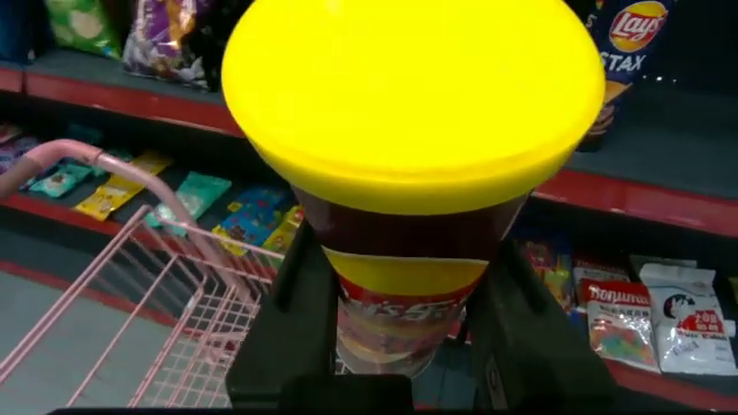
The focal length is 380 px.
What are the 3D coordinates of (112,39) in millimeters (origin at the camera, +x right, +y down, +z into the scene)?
(-487, -336, 701)

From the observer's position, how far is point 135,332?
135.8cm

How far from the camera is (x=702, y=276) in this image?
78.3 cm

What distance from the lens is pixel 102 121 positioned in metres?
1.202

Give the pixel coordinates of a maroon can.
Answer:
(409, 92)

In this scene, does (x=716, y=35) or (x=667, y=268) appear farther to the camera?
(x=667, y=268)

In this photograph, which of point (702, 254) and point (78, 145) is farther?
point (702, 254)

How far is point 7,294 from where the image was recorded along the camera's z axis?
1468 millimetres

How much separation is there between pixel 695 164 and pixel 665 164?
0.041m

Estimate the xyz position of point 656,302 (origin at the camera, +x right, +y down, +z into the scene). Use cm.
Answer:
(57.9, 17.3, 75.2)

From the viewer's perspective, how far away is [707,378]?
692mm

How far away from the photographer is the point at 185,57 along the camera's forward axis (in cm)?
59.4

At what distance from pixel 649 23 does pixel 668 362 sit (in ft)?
2.082

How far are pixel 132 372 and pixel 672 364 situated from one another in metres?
1.532

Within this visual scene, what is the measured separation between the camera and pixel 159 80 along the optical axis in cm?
64.1

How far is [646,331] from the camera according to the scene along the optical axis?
0.725 m

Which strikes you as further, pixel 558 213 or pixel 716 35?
pixel 558 213

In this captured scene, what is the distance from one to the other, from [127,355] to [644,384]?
1.521 metres
